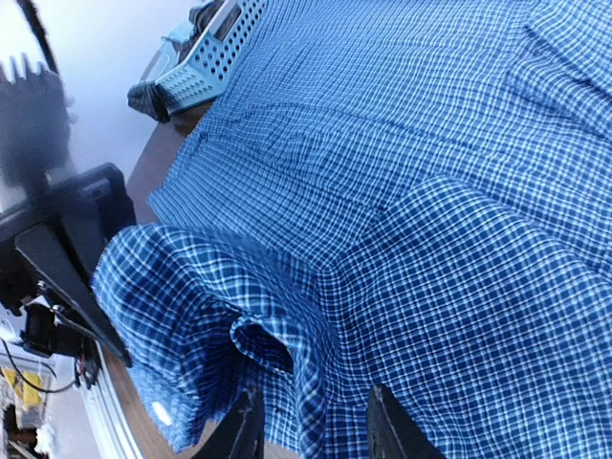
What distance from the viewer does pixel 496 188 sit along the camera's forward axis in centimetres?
16.6

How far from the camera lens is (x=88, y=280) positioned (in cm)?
12.9

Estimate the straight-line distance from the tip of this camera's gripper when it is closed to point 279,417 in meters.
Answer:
0.07

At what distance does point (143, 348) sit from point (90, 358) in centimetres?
48.0

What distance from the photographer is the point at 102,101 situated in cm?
55.5

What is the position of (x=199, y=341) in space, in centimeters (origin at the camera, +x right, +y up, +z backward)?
(-4.5, -4.6, -12.1)

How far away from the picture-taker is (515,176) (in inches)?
6.31

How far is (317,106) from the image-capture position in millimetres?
290

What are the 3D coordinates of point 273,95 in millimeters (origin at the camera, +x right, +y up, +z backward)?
(-41, 149, -344)

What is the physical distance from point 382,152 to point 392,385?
0.16 metres

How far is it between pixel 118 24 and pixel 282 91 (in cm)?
51.7

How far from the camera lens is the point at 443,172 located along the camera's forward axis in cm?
19.2

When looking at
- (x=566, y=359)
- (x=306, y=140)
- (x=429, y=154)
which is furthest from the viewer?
(x=306, y=140)

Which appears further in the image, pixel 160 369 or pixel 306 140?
pixel 306 140

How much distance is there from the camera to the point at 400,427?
0.07m

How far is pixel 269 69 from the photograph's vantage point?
37.3 cm

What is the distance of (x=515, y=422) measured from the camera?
0.11 metres

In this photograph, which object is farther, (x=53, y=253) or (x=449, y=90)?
(x=449, y=90)

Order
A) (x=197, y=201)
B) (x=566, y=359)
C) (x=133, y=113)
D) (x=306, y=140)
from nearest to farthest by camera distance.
(x=566, y=359), (x=306, y=140), (x=197, y=201), (x=133, y=113)

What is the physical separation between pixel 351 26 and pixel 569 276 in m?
0.32

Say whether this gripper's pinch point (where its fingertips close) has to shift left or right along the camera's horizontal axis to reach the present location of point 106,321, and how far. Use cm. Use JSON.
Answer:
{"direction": "left", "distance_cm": 9.5}

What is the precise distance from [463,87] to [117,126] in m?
0.67

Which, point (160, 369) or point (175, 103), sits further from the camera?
point (175, 103)

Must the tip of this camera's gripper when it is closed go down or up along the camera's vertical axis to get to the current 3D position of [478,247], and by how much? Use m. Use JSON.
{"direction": "up", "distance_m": 0.045}

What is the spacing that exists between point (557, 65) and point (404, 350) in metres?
0.20

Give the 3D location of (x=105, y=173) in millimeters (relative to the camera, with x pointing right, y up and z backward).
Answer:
(-126, 33, -170)

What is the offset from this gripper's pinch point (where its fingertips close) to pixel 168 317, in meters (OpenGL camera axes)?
(-0.058, 0.019, -0.025)
